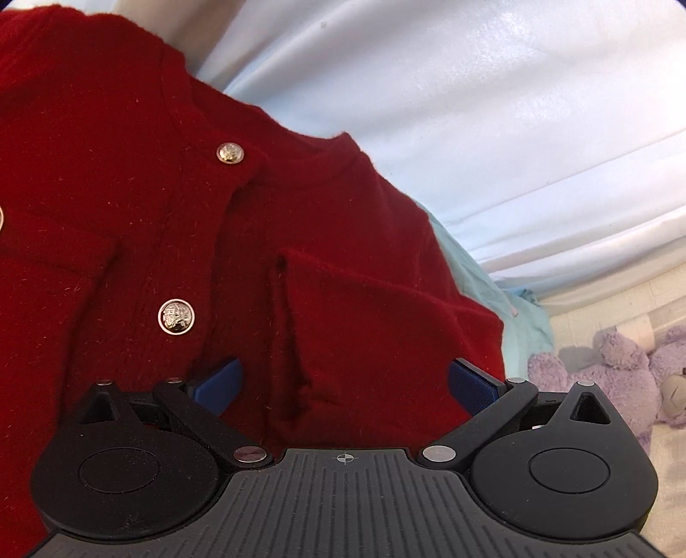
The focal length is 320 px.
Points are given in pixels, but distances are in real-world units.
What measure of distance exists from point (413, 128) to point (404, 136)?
1.4 centimetres

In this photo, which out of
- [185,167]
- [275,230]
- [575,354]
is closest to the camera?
[185,167]

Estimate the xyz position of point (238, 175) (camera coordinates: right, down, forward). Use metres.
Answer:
(-0.064, -0.067, 0.182)

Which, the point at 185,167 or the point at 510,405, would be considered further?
the point at 185,167

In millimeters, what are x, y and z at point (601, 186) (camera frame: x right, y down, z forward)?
(345, -134, 313)

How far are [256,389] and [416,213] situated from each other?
0.23 m

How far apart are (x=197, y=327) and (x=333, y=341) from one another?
0.09 meters

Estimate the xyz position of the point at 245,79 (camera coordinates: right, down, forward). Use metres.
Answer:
(-0.087, -0.185, 0.237)

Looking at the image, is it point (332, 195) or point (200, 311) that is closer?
point (200, 311)

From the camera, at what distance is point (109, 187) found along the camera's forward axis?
0.12 meters

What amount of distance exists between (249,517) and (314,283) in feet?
0.54

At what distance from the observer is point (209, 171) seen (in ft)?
0.56

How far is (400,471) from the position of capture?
5.6 cm

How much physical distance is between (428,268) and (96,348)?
280 mm

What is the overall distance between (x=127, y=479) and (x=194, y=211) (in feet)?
0.46

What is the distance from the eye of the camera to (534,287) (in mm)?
608

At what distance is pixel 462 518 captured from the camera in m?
0.04

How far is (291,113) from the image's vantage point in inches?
10.92

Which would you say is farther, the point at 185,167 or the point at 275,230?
the point at 275,230

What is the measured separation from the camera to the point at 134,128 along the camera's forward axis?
139 mm

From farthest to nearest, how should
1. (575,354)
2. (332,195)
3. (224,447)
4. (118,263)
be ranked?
(575,354)
(332,195)
(118,263)
(224,447)

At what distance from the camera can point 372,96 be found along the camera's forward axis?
26.2cm

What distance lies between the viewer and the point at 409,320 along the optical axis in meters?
0.25
